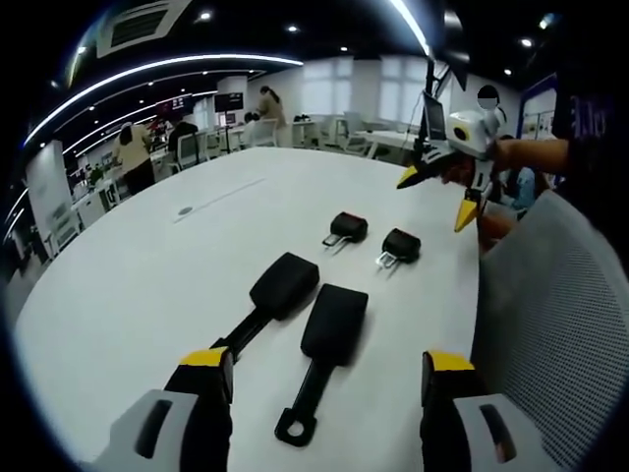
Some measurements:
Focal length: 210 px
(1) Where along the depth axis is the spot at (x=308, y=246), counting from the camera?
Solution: I'd say 32.2cm.
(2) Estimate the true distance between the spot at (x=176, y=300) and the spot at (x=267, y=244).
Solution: My estimate is 16.6cm.
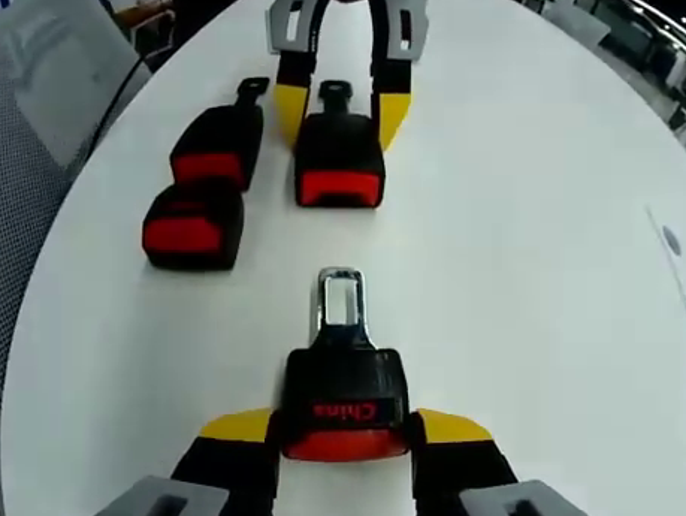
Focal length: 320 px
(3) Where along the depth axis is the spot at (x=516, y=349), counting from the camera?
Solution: I'd say 15.8cm.
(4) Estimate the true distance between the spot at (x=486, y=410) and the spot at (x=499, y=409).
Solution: My estimate is 0.9cm.
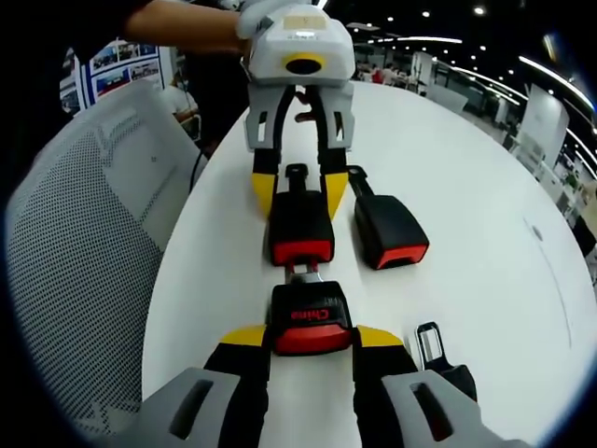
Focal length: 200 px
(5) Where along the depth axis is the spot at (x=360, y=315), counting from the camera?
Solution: I'd say 13.8cm.
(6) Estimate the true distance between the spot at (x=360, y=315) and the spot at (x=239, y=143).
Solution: My estimate is 34.4cm.
